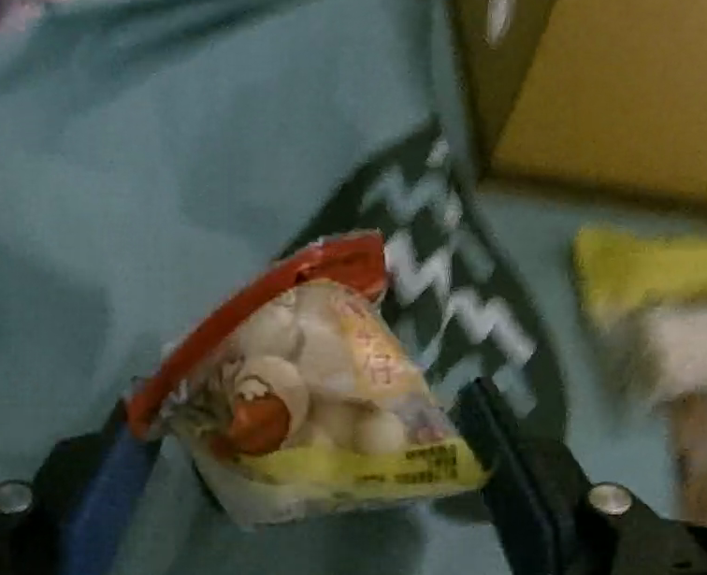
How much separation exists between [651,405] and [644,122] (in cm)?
9.5

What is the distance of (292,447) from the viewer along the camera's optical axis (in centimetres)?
9.5

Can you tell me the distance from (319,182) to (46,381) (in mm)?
107

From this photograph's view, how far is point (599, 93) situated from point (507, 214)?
0.195ft

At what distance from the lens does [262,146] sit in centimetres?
19.6

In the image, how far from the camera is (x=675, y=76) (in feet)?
0.489

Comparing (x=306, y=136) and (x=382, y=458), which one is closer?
(x=382, y=458)

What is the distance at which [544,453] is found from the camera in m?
0.090

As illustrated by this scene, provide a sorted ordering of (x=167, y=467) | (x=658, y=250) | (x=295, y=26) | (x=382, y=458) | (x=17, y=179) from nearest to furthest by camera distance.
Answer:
1. (x=382, y=458)
2. (x=167, y=467)
3. (x=17, y=179)
4. (x=658, y=250)
5. (x=295, y=26)

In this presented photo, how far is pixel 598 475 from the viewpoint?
16.4 centimetres

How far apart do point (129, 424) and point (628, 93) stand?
0.164 m

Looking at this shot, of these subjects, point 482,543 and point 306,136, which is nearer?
point 482,543

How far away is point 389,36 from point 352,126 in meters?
0.053

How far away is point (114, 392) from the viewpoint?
14.5cm

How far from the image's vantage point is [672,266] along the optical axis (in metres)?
0.184

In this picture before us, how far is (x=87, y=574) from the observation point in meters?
0.068

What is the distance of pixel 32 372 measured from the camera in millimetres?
145

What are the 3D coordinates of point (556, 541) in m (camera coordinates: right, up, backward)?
(0.029, -0.036, -0.072)

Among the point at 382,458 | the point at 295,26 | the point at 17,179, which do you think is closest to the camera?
the point at 382,458

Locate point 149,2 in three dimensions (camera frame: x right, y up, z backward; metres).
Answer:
(-0.082, 0.115, -0.203)

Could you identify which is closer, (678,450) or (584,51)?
(584,51)

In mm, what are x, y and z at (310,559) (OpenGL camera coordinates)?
(-10, -72, -140)

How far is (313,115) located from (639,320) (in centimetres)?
13.5
